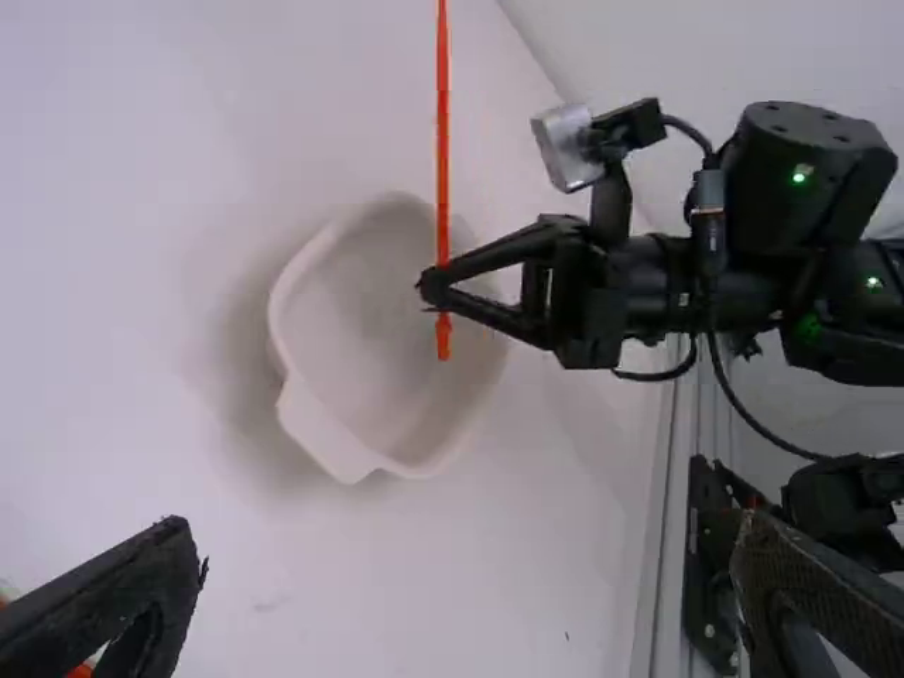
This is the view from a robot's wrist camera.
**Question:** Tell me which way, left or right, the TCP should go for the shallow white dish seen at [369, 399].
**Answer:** Should be left.

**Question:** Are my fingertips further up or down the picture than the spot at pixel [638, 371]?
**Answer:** In the picture, the fingertips appear further down.

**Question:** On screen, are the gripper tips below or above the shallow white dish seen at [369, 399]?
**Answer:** In the shot, the gripper tips are below the shallow white dish seen at [369, 399].

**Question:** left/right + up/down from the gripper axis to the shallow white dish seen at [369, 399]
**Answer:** It's 6cm to the left and 11cm down in the gripper's frame.

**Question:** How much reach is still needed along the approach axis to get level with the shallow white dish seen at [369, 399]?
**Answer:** Approx. 22cm.

